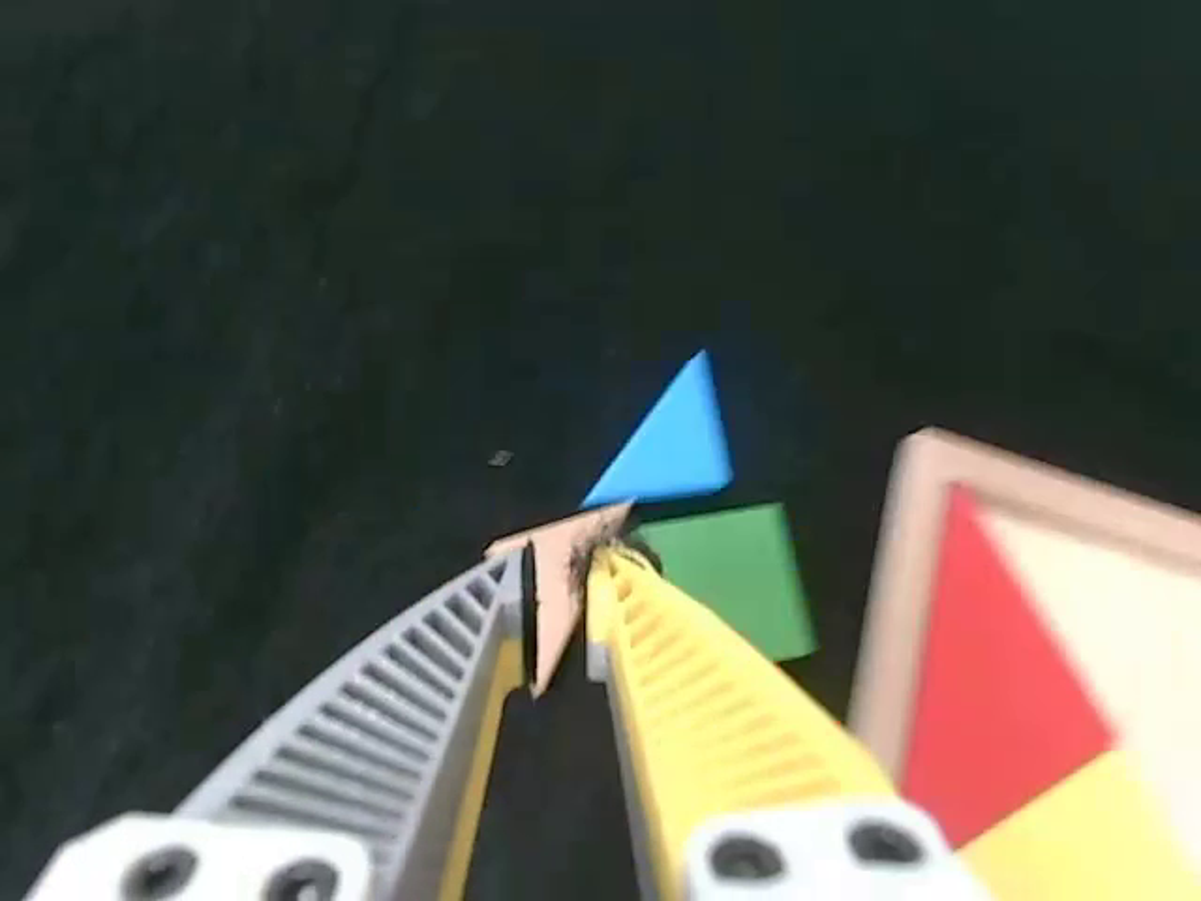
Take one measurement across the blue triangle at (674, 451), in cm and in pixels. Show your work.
Real size ≈ 2.5 cm
Endpoints: (638, 424), (722, 487)
Size in the image = √((722 − 638)² + (487 − 424)²) = 105 px
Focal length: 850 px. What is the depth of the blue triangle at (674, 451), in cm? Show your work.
Depth = focal length × real size ÷ size in the image = 850 × 2.5 ÷ 105 = 20.2 cm
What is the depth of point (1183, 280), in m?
0.238
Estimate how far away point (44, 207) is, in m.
0.203
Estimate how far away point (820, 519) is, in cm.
20.7
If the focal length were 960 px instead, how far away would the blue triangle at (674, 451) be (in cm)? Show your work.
Depth = focal length × real size ÷ size in the image = 960 × 2.5 ÷ 105 = 22.9 cm
